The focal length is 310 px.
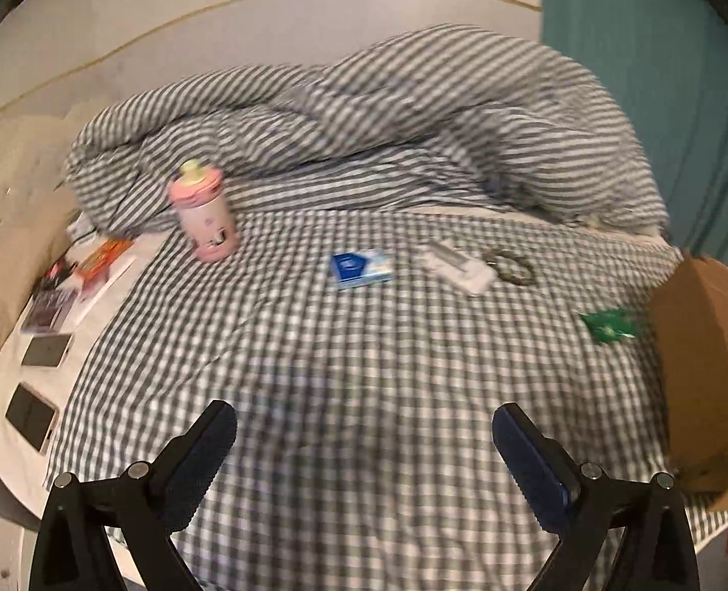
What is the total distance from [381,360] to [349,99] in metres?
0.373

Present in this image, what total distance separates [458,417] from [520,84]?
1.685ft

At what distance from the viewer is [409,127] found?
43.7 cm

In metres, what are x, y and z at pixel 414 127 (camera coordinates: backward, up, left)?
(-0.437, 0.264, -0.078)

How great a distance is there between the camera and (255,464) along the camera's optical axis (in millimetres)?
242

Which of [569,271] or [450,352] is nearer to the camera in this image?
[450,352]

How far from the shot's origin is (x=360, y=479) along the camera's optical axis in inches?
9.28

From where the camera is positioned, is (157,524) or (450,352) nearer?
(157,524)

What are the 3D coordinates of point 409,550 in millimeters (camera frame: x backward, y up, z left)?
(-186, -201, -36)

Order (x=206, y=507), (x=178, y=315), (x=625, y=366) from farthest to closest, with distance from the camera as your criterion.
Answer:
(x=178, y=315)
(x=625, y=366)
(x=206, y=507)

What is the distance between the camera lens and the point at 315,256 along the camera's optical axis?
1.503ft

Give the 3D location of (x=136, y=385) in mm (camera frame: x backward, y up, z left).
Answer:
(-288, -103, 272)

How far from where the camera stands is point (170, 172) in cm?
48.7

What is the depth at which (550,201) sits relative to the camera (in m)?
0.467

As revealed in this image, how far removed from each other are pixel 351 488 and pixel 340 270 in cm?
26.3

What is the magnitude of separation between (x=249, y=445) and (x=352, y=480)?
10.3cm

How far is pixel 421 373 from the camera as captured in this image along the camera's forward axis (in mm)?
313

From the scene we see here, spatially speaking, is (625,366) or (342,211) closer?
(625,366)

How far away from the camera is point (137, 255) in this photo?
1.615 ft

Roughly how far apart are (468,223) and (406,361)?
0.957 feet

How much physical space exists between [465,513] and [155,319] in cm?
43.7

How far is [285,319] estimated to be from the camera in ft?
1.202

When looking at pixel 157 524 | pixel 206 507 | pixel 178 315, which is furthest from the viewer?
pixel 178 315
